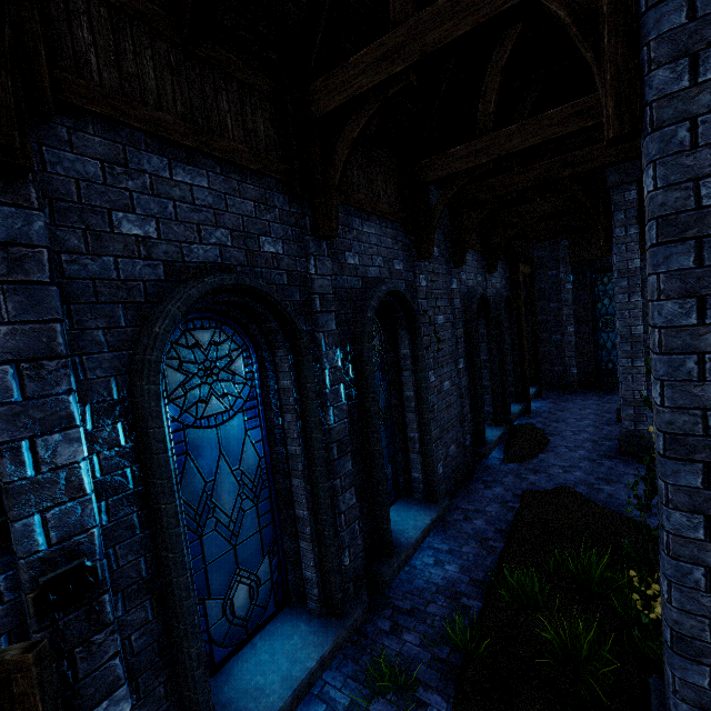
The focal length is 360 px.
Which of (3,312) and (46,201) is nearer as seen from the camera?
(3,312)

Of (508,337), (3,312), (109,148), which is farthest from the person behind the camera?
(508,337)

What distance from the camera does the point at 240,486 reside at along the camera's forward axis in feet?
13.2

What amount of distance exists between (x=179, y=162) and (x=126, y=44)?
864mm

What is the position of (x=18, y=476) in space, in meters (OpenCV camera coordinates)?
(-2.09, 0.75, 2.20)

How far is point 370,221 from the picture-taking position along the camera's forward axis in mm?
5750

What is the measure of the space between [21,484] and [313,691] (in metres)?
3.95

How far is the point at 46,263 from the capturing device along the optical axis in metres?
2.35

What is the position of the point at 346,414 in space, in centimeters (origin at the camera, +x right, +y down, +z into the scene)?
(-13, 82, 490)

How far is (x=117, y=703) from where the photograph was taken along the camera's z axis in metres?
2.57

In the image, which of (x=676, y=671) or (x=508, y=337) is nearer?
(x=676, y=671)

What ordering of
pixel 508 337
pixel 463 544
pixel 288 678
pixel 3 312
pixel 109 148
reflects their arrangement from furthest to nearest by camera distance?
pixel 508 337 > pixel 463 544 > pixel 288 678 > pixel 109 148 > pixel 3 312

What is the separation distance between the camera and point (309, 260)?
4.46 m

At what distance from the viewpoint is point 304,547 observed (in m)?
4.31

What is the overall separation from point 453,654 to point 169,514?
13.0ft

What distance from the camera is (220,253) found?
11.5 feet

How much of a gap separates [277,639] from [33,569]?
2.87 meters

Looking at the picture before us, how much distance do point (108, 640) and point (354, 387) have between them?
357 cm

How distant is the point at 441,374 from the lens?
25.8 ft

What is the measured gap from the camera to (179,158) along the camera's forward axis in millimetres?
3195

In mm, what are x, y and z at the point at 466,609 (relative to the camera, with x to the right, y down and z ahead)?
(1560, 3581, 5016)

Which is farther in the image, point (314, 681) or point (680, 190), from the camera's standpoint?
point (314, 681)

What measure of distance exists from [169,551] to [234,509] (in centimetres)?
121
